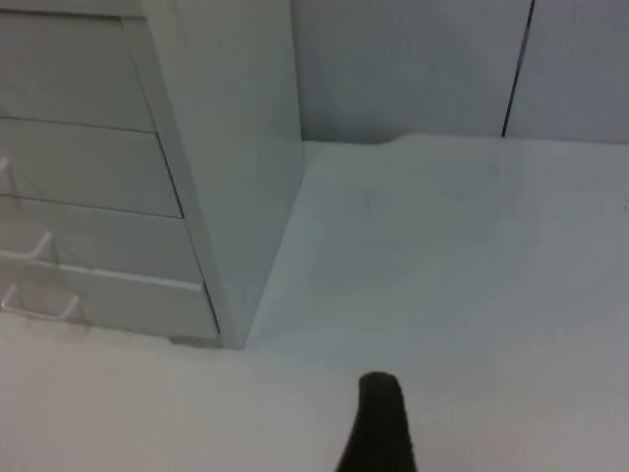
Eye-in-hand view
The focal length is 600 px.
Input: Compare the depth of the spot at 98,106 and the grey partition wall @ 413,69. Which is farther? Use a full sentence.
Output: Comparing the grey partition wall @ 413,69 and the spot at 98,106, the more distant object is the grey partition wall @ 413,69.
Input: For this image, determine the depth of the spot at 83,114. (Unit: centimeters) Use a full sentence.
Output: The spot at 83,114 is at a depth of 39 centimeters.
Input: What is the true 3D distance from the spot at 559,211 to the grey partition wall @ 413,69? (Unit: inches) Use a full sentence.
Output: The spot at 559,211 and the grey partition wall @ 413,69 sit about 9 inches from each other.
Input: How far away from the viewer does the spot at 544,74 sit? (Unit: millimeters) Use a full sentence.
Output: Relative to the camera, the spot at 544,74 sits at a depth of 685 millimeters.
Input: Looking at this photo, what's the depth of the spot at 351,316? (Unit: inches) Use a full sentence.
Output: The spot at 351,316 appears at a camera distance of 23 inches.
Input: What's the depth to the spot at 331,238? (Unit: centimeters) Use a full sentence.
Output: The distance between the lens and the spot at 331,238 is 66 centimeters.
